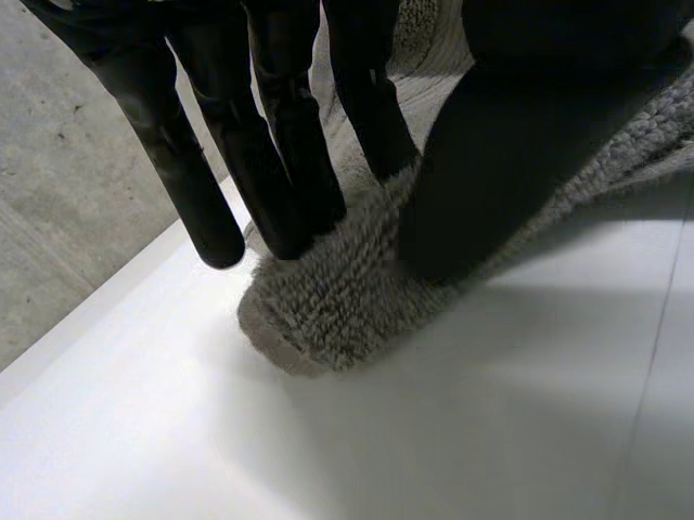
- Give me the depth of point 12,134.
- 0.450 m
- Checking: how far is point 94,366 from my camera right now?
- 0.265 m
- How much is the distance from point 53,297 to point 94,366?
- 0.267 m
